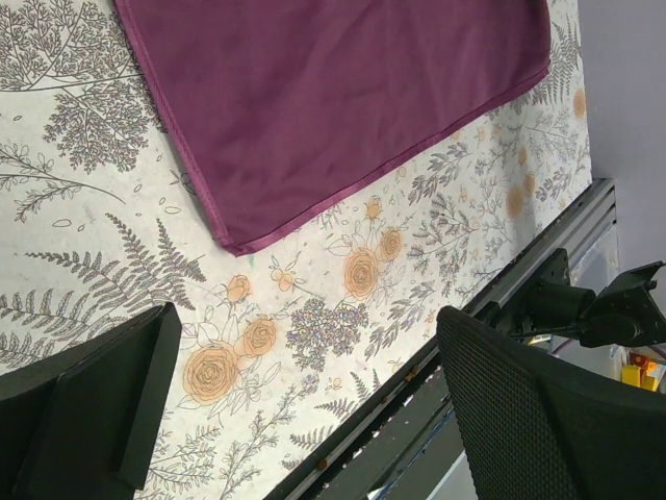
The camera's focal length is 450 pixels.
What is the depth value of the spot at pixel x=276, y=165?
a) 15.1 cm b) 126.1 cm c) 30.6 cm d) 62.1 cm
c

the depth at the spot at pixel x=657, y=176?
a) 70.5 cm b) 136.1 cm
a

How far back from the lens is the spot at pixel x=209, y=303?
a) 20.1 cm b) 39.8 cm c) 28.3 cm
c

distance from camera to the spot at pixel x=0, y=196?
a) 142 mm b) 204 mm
b

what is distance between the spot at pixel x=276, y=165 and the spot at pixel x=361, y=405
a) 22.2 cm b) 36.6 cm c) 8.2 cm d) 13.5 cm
a

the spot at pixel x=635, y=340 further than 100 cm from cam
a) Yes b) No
b

